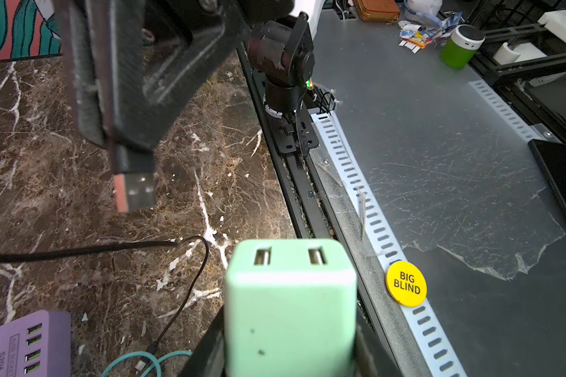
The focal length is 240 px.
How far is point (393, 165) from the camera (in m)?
0.396
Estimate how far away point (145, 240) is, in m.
0.310
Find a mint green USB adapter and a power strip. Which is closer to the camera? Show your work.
Mint green USB adapter: pixel (289, 280), depth ~ 6.8 cm
Power strip: pixel (27, 371), depth ~ 21.8 cm
Depths: 6.8 < 21.8
Answer: mint green USB adapter
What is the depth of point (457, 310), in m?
0.297
